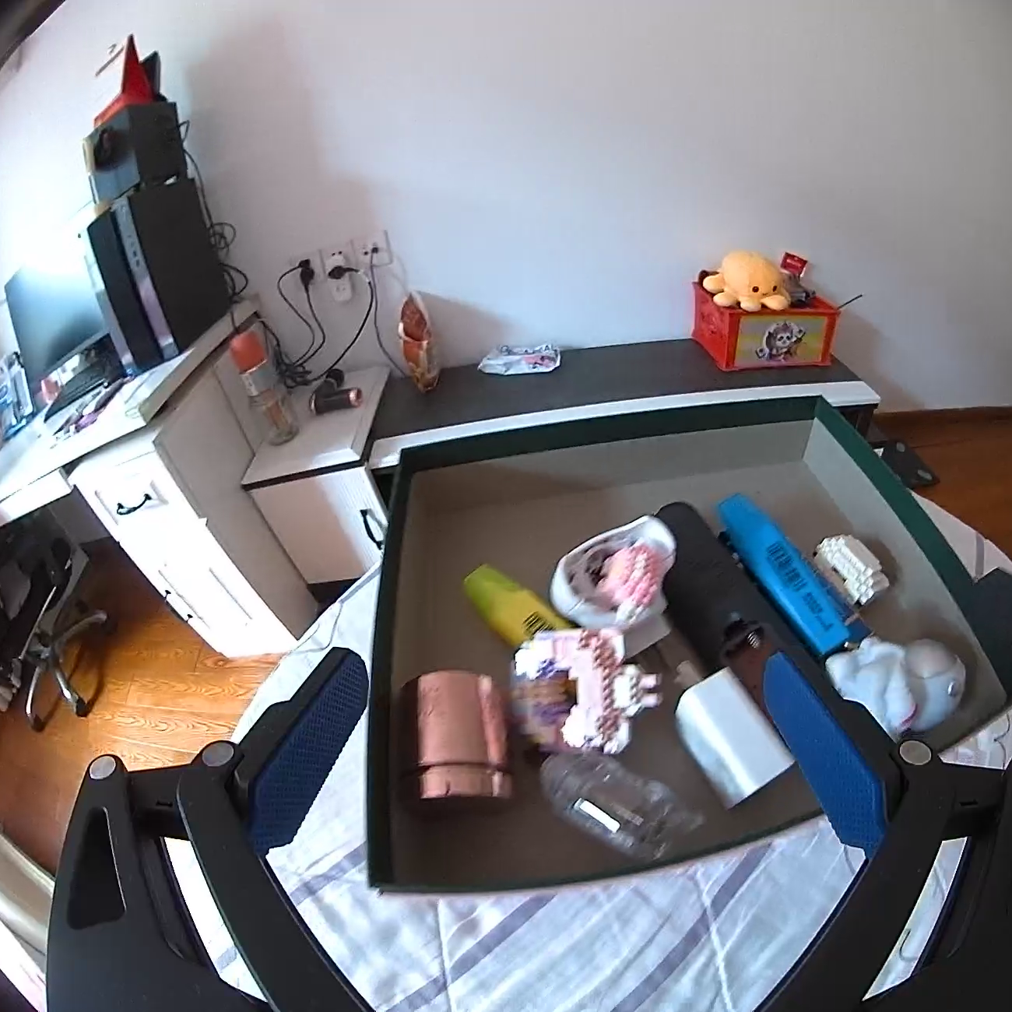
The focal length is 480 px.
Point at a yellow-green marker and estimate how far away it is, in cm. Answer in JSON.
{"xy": [515, 604], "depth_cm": 23.4}
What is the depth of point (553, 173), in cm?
88.3
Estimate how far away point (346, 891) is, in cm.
14.5
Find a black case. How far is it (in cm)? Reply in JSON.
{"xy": [710, 592], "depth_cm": 22.3}
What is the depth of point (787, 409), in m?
0.292
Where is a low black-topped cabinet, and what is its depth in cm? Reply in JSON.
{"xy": [613, 382], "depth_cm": 104.1}
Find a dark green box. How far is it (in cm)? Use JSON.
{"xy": [384, 623], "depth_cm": 19.5}
